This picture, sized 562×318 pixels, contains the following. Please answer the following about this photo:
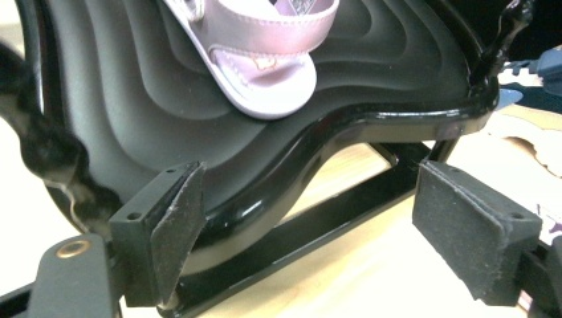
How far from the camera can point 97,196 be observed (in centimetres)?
10.4

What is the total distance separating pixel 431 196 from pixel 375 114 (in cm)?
8.8

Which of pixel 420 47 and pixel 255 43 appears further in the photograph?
pixel 420 47

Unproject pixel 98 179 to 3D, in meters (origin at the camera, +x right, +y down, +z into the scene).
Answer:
(-0.081, 0.009, 0.127)

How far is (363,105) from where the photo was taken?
0.163m

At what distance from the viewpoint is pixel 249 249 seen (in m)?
0.211

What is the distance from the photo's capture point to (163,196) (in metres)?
0.072

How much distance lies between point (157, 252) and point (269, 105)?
0.319ft

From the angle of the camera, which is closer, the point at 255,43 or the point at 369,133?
the point at 255,43

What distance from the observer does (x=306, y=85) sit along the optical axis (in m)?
0.154

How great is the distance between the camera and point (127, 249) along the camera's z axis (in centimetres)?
6.2

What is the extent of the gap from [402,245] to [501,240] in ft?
0.591

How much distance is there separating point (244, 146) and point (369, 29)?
0.431 ft

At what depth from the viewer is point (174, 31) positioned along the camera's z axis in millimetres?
167

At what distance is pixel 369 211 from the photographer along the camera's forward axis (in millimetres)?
238

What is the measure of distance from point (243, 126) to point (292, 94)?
1.21 inches

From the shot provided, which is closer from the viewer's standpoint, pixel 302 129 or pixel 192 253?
pixel 192 253

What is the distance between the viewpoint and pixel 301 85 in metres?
0.153

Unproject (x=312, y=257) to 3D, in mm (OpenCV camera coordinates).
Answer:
(23, 75, 219)

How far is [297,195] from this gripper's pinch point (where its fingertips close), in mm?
28

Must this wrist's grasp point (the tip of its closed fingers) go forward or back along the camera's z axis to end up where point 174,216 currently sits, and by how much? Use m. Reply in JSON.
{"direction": "back", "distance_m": 0.040}

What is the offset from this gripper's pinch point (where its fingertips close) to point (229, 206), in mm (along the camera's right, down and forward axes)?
(-31, 12, 8)

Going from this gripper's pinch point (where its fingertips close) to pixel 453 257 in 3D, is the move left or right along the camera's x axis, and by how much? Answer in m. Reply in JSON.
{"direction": "right", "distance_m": 0.035}

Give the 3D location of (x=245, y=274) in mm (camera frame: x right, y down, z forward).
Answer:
(-25, 80, 199)

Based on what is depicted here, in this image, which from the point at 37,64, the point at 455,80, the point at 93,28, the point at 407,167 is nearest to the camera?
the point at 37,64

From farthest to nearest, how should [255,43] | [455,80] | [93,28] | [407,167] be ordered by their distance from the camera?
1. [407,167]
2. [455,80]
3. [93,28]
4. [255,43]

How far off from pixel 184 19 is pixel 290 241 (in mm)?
164
